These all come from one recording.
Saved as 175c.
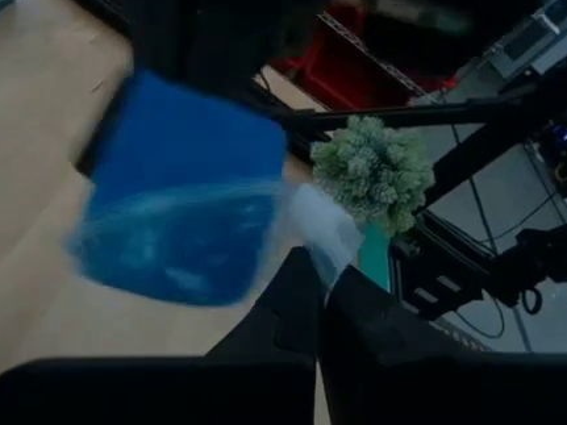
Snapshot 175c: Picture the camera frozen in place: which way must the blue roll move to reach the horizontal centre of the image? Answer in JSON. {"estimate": "right"}
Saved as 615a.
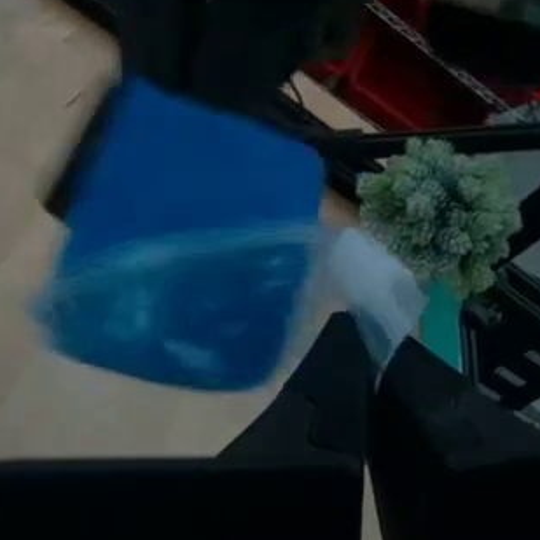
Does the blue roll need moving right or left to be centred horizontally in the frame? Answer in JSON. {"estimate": "right"}
